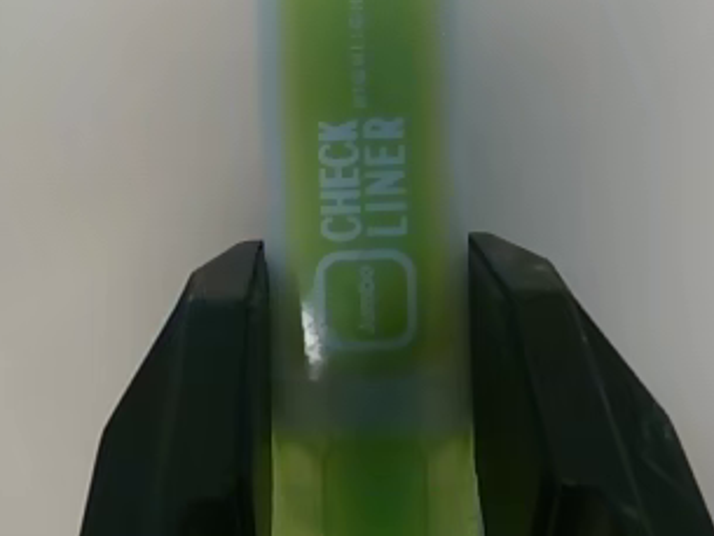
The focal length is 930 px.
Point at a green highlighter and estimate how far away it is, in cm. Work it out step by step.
Location: (375, 478)
Edges: (266, 220), (454, 216)
Apparent size = sqrt((454 - 266)**2 + (220 - 216)**2) = 188 px
Actual size ~ 2.2 cm
Depth = focal length * actual size / apparent size = 930 * 2.2 / 188 = 10.9 cm
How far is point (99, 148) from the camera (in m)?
0.199
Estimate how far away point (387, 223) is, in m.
0.110
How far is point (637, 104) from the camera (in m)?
0.176
